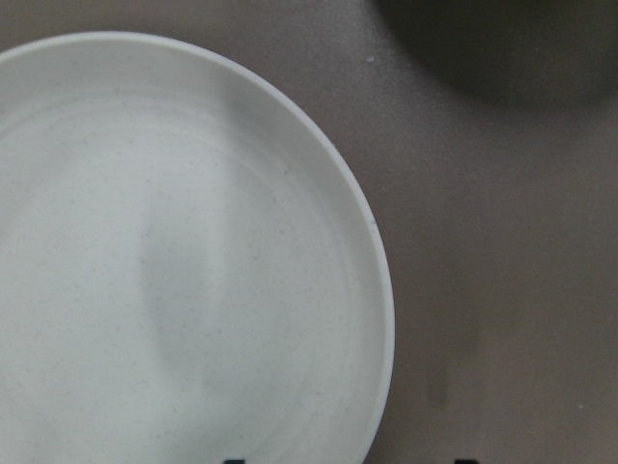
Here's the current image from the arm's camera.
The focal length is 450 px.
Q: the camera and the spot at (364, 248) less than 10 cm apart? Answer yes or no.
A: no
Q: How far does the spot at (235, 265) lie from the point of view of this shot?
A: 18.0 cm
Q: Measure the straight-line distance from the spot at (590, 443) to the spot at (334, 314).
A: 11.2 cm
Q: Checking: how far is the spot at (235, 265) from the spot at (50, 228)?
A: 7.8 cm
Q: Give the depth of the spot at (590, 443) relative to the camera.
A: 17.4 cm
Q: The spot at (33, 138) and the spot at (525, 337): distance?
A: 21.4 cm
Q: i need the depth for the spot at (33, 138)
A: 18.4 cm
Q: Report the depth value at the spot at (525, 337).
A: 17.4 cm
